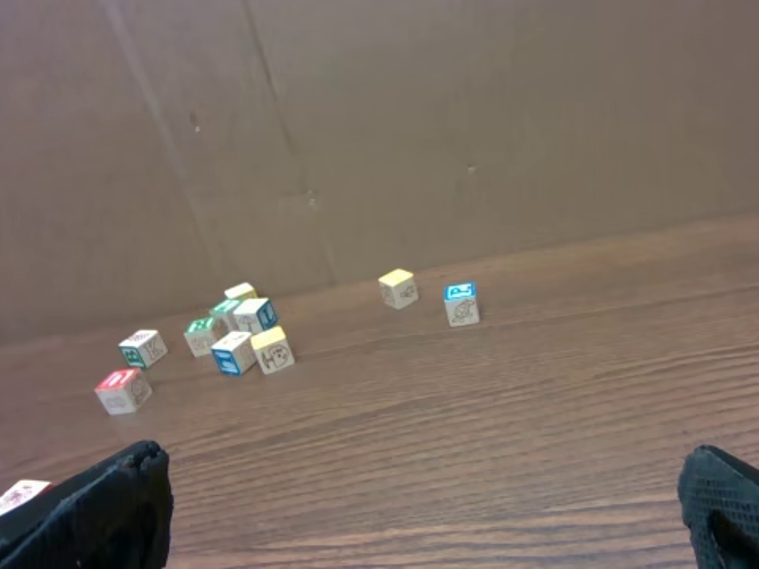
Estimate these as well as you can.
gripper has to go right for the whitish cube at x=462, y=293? Yes
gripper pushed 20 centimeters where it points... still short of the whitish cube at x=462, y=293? Yes
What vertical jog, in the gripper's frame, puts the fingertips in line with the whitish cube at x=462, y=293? Down 14.3 centimeters
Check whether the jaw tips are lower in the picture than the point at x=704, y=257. Yes
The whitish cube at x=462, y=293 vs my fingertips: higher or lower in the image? Higher
